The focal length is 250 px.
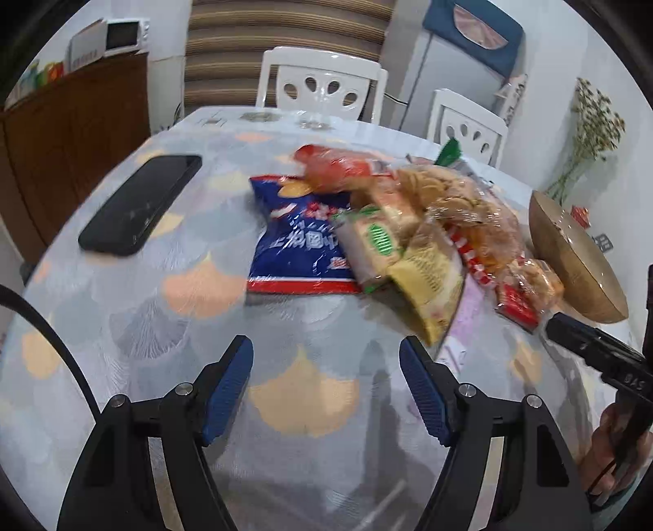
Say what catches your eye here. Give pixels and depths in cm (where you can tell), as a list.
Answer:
- striped blind [289,28]
- black phone [141,204]: 17.7 cm

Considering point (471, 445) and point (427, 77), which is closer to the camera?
point (471, 445)

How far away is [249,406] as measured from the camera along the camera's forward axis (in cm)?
11.0

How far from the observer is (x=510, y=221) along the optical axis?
198 mm

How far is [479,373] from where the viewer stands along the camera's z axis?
0.473 feet

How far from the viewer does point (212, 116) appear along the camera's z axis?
40.8 cm

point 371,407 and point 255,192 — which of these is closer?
point 371,407

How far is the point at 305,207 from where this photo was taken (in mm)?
171

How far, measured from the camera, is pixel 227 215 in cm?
19.6

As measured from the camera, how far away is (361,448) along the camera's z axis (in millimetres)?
105

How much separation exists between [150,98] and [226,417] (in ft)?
6.24

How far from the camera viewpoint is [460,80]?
789 mm

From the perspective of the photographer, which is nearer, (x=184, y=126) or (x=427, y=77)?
(x=184, y=126)

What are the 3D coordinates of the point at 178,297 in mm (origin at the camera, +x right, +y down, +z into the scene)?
(-92, 15, 139)

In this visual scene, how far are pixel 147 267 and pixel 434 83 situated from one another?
1.27 m

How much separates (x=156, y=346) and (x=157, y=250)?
79 millimetres

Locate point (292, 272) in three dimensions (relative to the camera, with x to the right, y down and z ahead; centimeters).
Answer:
(-1.9, -0.1, 15.3)

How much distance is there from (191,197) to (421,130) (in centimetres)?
119.3
